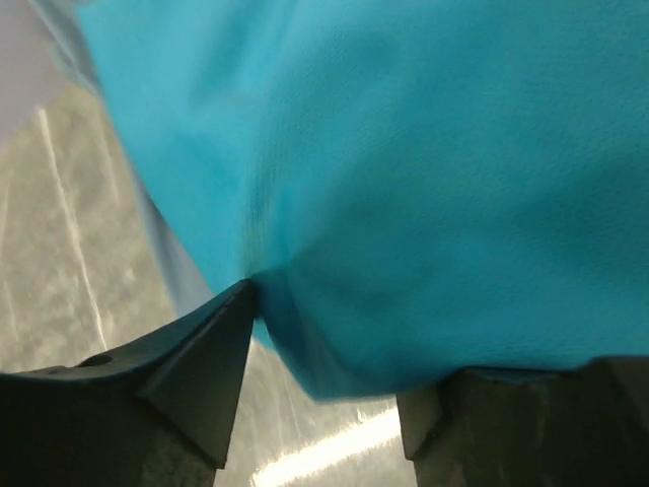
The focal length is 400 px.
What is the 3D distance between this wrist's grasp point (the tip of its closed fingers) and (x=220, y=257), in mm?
48

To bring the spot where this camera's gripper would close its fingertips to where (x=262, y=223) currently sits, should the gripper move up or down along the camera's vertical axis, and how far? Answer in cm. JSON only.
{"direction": "up", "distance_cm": 2.4}

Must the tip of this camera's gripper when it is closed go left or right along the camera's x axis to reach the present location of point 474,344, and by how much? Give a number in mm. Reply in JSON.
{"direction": "right", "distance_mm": 35}

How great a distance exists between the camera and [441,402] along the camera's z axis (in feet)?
0.24

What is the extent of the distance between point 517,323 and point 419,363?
0.02 m

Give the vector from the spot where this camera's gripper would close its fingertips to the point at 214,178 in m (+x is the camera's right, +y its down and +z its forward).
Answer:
(-0.042, -0.044, 0.009)

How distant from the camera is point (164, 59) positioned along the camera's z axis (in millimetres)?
172

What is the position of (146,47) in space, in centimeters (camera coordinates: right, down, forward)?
(-8.4, -8.8, 17.8)

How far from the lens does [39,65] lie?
246 millimetres

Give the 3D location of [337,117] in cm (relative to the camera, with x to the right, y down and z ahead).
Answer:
(0.1, -3.2, 10.2)

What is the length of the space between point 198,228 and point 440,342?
123 mm

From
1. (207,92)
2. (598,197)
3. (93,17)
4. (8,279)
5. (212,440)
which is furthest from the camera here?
(8,279)

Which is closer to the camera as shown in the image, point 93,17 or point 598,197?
point 598,197

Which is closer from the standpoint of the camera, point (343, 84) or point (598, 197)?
point (598, 197)

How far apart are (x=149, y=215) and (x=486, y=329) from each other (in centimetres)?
19.2

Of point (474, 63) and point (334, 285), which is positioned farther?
point (334, 285)

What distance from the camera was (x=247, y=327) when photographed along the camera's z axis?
0.14 m

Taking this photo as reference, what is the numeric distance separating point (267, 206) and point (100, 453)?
0.08 metres

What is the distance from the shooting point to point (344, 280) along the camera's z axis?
4.20 inches

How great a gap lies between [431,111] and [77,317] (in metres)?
0.28

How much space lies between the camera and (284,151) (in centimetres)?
11.1

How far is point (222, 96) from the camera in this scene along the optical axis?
15.4cm

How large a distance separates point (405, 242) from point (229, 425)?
75mm

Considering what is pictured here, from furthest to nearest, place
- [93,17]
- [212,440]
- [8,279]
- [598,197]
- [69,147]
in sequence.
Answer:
[8,279] → [69,147] → [93,17] → [212,440] → [598,197]

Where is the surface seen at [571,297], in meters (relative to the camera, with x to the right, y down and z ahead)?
(0.048, 0.011, 0.080)

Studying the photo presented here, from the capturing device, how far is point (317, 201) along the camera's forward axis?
0.11 meters

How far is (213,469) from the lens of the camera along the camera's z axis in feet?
0.33
